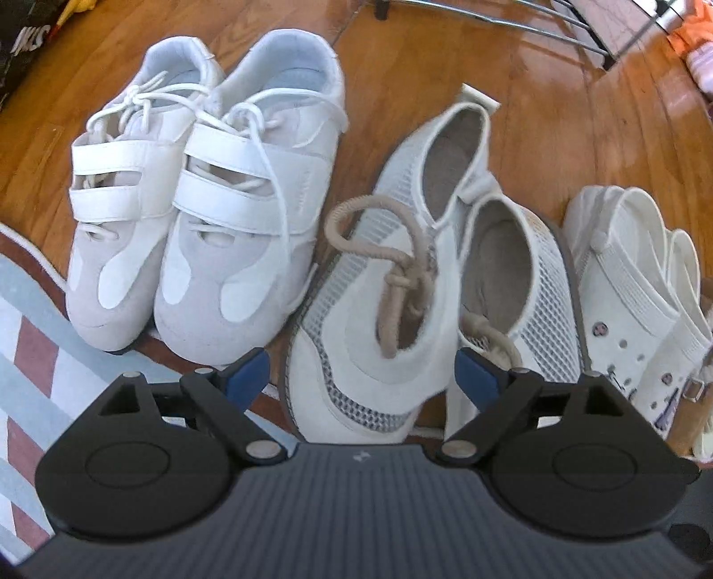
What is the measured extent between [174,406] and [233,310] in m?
0.118

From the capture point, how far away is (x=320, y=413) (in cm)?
18.4

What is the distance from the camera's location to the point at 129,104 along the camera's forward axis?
160 mm

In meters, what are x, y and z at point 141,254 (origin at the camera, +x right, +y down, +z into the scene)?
(-0.145, -0.019, 0.183)

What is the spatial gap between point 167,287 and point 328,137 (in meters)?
0.145

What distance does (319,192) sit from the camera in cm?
21.4

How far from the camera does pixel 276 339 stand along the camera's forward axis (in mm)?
227

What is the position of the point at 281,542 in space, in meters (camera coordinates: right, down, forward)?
(-0.012, 0.039, 0.037)

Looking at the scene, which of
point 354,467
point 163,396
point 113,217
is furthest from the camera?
point 113,217

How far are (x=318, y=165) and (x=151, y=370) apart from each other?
19.8cm

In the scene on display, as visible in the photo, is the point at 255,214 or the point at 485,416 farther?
the point at 255,214

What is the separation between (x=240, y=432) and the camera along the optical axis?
0.217 ft

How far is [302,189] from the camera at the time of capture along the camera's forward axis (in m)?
0.197

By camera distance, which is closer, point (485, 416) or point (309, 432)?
point (485, 416)

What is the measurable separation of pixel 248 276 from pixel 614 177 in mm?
429

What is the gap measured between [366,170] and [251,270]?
0.138 m

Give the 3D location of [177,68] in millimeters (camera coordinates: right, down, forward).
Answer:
(-149, -173, 194)

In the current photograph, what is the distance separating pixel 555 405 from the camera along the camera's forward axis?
8.2 cm

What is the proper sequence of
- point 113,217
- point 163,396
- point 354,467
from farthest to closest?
1. point 113,217
2. point 163,396
3. point 354,467

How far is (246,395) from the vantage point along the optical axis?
4.42 inches

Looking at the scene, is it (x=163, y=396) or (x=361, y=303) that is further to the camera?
(x=361, y=303)

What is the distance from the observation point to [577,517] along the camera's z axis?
0.117 ft

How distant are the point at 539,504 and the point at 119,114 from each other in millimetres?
286
